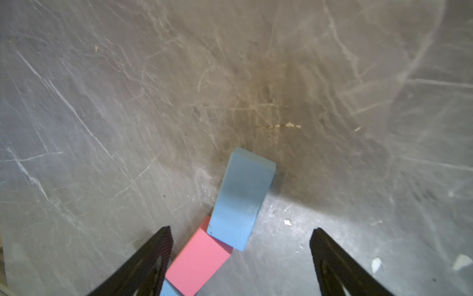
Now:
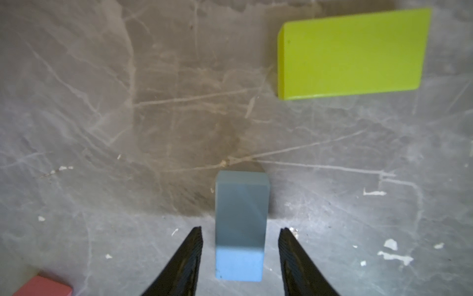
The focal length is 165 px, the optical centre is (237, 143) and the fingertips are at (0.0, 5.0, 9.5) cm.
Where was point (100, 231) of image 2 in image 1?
[293, 196]
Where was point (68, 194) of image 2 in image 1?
[281, 151]
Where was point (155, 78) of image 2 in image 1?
[451, 56]
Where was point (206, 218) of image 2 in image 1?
[425, 222]
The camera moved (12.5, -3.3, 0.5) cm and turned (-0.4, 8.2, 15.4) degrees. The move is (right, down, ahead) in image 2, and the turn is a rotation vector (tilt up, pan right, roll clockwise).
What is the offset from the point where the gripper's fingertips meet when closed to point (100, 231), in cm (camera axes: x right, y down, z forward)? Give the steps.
Match in image 1: (293, 196)
Lens distortion: small
Corrected for the turn = (293, 196) rotated by (0.4, -8.2, -15.4) degrees = (279, 180)
Parallax in x = 279 - 100 = 179 px
Pixels from centre = 279 - 237 = 42 px
Depth = (focal length * move right - pixels from centre * move ahead) / parallax = (165 * 12.5 - 42 * 0.5) / 179 = (2062.5 - 21) / 179 = 2041.5 / 179 = 11.4 cm
Right of the camera: about -9.5 cm
Down from the camera: about 5.7 cm
Offset = (right, down, depth) - fingertips = (-9.5, 5.7, 11.4) - (0.0, 5.0, 9.5) = (-9.5, 0.7, 1.9) cm
Is that point where the fingertips would close? no
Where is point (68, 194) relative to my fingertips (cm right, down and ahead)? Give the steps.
Match in image 1: (281, 151)
Lens distortion: small
Corrected for the turn = (281, 151) rotated by (0.4, -8.2, -15.4) degrees = (257, 141)
Parallax in x = 257 - 68 = 189 px
Pixels from centre = 257 - 237 = 20 px
Depth = (focal length * move right - pixels from centre * move ahead) / parallax = (165 * 12.5 - 20 * 0.5) / 189 = (2062.5 - 10) / 189 = 2052.5 / 189 = 10.9 cm
Right of the camera: about -11.2 cm
Down from the camera: about 3.1 cm
Offset = (right, down, depth) - fingertips = (-11.2, 3.1, 10.9) - (0.0, 5.0, 9.5) = (-11.2, -1.9, 1.4) cm
Is that point where the fingertips would close? no
